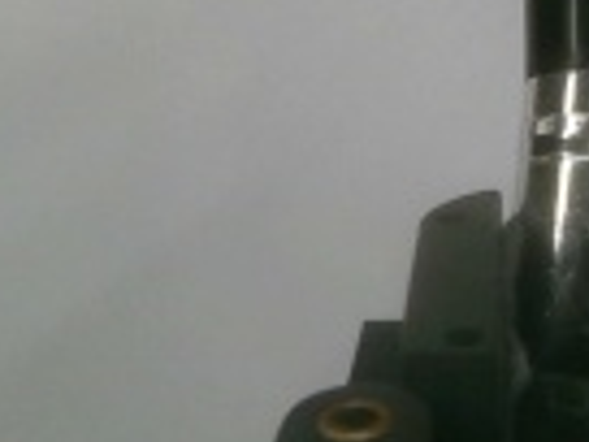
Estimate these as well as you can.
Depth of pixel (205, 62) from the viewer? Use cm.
23.1 cm.

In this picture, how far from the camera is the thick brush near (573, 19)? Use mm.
84 mm.

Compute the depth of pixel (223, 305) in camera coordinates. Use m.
0.197 m.

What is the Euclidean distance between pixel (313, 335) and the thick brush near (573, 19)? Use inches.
4.7 in.

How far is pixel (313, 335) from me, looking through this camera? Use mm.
193 mm.

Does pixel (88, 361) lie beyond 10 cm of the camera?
Yep.

